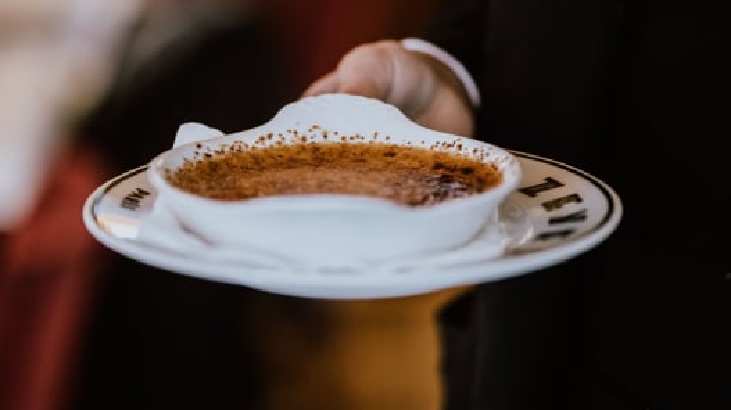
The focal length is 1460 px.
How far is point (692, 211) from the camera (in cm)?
69.8
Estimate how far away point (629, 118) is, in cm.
73.1
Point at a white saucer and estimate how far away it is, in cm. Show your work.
Pixel: (520, 240)
Edge pixels: (104, 244), (612, 232)
Apparent size = √((612 - 104)² + (244 - 232)²) = 508 px
Real size ≈ 18.8 cm
Depth = focal length × real size / apparent size = 1460 × 18.8 / 508 = 54.0 cm
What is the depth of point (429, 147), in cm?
64.1
